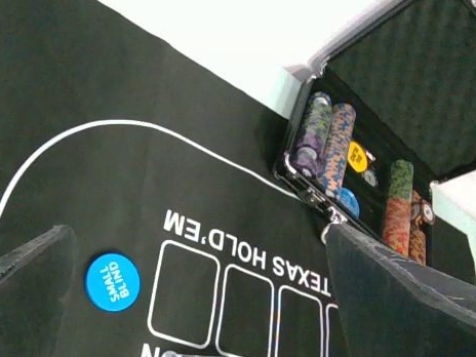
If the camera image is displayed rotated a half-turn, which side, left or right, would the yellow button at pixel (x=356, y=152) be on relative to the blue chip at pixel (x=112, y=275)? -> Left.
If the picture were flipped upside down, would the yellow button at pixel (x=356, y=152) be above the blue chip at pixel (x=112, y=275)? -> No.
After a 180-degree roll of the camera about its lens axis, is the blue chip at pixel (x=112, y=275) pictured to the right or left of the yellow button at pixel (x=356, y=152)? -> Right.
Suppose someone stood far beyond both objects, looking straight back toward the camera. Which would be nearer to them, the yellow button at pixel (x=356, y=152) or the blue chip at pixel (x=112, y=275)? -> The yellow button.
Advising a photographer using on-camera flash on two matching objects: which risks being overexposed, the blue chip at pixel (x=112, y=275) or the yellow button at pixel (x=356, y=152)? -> The blue chip.
